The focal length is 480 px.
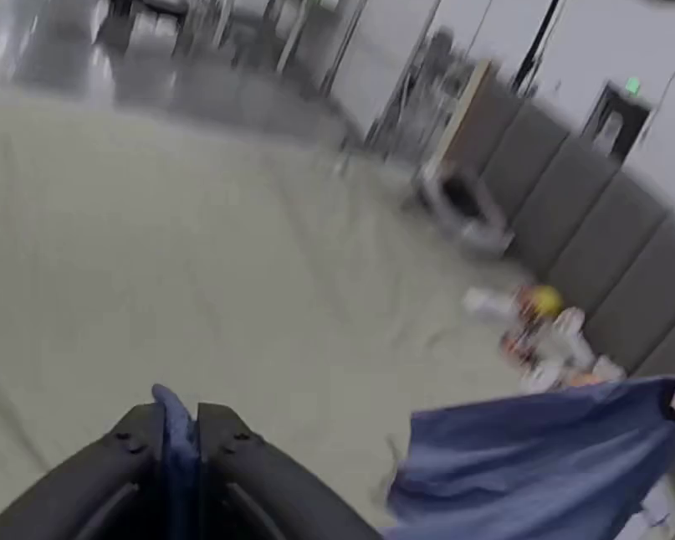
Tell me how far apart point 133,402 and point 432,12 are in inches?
110.80

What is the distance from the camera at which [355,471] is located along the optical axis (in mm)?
492

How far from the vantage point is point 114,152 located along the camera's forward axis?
731mm

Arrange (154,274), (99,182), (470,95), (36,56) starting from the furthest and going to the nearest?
(36,56) → (470,95) → (99,182) → (154,274)

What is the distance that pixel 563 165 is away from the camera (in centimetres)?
107.3

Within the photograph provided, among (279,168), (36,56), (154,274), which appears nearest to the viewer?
(154,274)

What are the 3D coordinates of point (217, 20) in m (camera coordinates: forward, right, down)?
(3.780, -0.982, -2.243)

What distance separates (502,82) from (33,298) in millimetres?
1243

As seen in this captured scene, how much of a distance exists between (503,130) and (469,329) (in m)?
0.619

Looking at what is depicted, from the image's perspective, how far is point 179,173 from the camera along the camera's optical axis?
77.8 cm

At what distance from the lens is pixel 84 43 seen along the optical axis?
8.368 feet

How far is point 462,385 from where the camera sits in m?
0.710

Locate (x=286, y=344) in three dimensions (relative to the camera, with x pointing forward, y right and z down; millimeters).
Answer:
(588, -60, 92)

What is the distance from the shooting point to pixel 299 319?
2.089ft

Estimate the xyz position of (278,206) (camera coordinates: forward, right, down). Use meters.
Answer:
(0.851, -0.106, -0.114)

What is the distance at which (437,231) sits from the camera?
1.114 m

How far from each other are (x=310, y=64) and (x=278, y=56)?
0.435m

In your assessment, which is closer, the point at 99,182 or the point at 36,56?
the point at 99,182

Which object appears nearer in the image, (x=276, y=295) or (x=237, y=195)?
(x=276, y=295)

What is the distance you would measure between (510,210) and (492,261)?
0.504ft

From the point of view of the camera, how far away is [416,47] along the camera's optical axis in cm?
271.3

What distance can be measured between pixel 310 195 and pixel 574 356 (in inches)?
25.70
